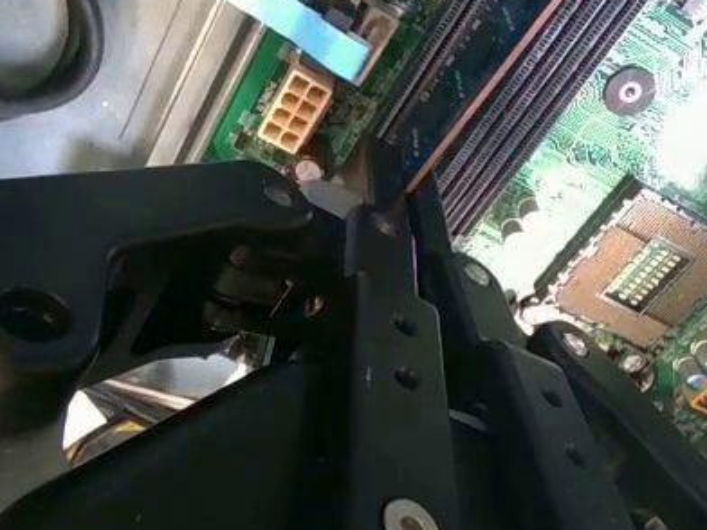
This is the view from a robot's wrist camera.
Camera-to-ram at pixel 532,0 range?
Roughly 14.6 centimetres.
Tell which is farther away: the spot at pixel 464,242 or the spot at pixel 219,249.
The spot at pixel 464,242 is more distant.
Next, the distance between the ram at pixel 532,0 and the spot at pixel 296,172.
About 6.4 centimetres, straight-line.
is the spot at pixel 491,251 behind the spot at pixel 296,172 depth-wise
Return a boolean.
True
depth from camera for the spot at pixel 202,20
16.9 centimetres, roughly.
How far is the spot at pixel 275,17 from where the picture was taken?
Close to 13.9 centimetres.
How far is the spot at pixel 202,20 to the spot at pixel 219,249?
8.9 centimetres or so.
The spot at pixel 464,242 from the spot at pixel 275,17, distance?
Around 7.9 centimetres.
